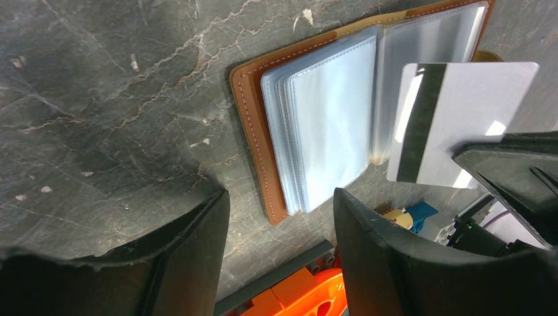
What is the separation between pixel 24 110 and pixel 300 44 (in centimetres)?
10.5

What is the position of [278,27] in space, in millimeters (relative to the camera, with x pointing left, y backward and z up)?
(2, -121, 56)

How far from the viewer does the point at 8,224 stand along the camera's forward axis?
0.330ft

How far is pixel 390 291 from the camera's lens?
0.069 metres

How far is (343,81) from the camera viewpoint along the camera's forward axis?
13.9 centimetres

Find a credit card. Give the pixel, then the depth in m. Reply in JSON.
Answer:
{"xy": [473, 112], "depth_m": 0.146}

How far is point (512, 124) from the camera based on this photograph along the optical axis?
379 millimetres

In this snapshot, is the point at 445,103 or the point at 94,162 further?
the point at 445,103

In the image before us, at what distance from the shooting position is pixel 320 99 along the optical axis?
13.6 centimetres

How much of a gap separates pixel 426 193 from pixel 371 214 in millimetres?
253

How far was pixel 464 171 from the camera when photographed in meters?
0.169

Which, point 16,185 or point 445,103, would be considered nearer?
point 16,185

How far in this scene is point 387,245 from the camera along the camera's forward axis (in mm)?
76

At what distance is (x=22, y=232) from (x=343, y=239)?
0.123 meters

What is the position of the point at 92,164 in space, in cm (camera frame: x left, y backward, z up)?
(7.2, -10.6, -0.2)

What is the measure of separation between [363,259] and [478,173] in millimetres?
112

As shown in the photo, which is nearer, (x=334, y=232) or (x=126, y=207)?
(x=126, y=207)

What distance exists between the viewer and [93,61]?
9.1cm
